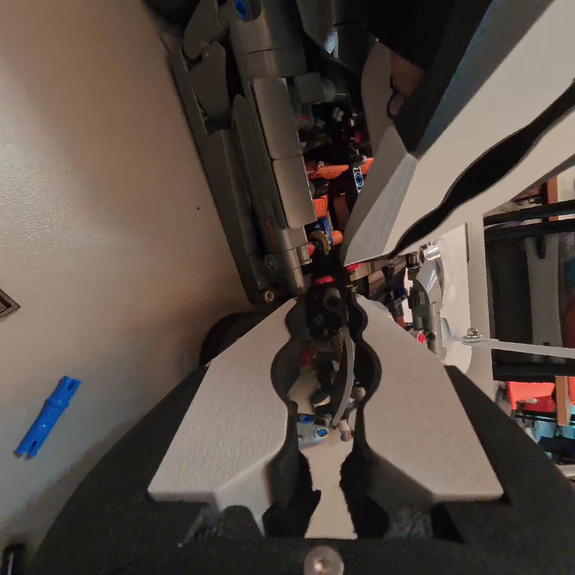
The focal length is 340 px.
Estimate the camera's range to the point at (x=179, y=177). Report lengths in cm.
15.2 cm
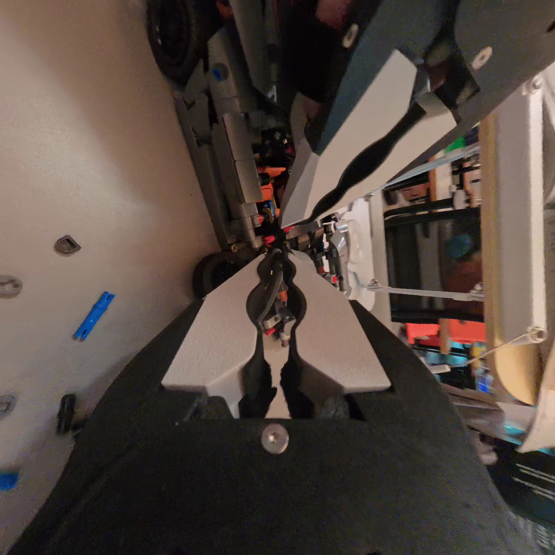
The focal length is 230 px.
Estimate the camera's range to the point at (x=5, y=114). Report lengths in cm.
9.9 cm
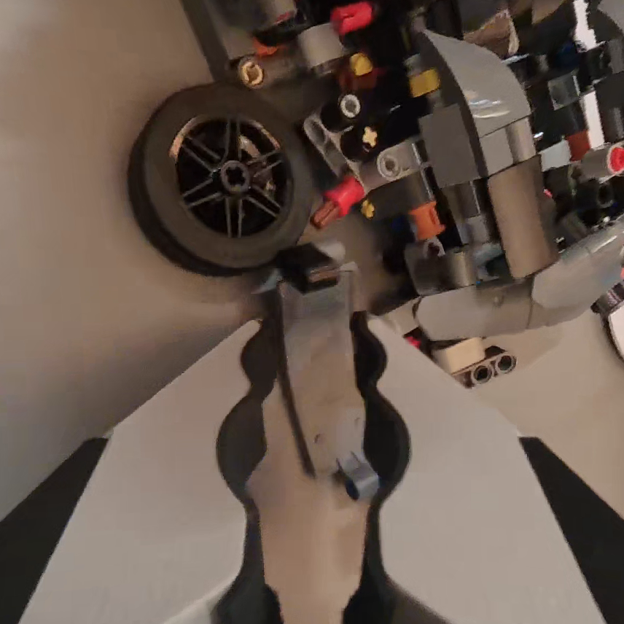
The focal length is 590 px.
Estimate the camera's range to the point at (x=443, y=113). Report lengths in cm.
13.1 cm
